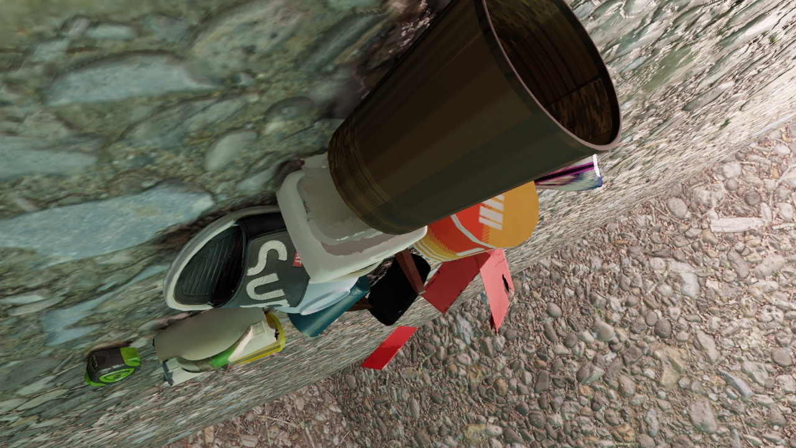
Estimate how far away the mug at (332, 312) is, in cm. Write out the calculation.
Edge pixels: (292, 324), (369, 284)
Physical span ≈ 13.7 cm
Span in pixels = √((369 - 292)² + (324 - 284)²) = 87 px
Focal length ≈ 570 px
Distance = focal length × physical span / span in pixels = 570 × 13.7 / 87 = 89.8 cm
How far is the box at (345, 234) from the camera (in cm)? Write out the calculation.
Edge pixels: (308, 157), (371, 265)
Physical span ≈ 10.4 cm
Span in pixels = √((371 - 308)² + (265 - 157)²) = 125 px
Distance = focal length × physical span / span in pixels = 570 × 10.4 / 125 = 47.4 cm
